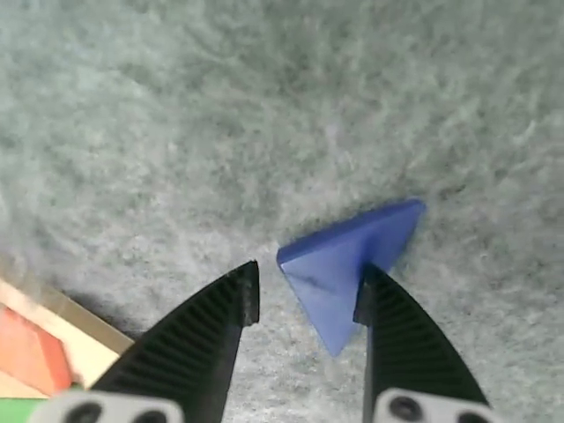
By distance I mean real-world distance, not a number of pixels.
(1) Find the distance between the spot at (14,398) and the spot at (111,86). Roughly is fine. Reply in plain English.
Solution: A straight line from the spot at (14,398) to the spot at (111,86) would be 5 inches long.
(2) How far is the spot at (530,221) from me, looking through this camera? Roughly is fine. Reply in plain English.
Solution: From where the picture was taken, the spot at (530,221) is about 5 inches away.
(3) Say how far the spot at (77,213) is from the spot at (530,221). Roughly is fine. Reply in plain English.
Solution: Straight-line distance, the spot at (77,213) to the spot at (530,221): 5 inches.
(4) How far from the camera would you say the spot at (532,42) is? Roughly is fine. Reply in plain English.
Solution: The spot at (532,42) sits 4 inches from the camera.
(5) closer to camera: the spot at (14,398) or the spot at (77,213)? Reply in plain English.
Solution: Of the two, the spot at (14,398) and the spot at (77,213), the one nearest the camera is the spot at (77,213).
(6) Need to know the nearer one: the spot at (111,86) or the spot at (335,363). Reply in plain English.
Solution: Looking at the spot at (111,86) and the spot at (335,363), the camera sits closer to the spot at (111,86).
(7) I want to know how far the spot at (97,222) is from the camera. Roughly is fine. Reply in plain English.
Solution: From the lens, the spot at (97,222) is about 5 inches away.
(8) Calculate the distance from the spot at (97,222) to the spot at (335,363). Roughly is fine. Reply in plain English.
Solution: A straight line from the spot at (97,222) to the spot at (335,363) would be 4 inches long.
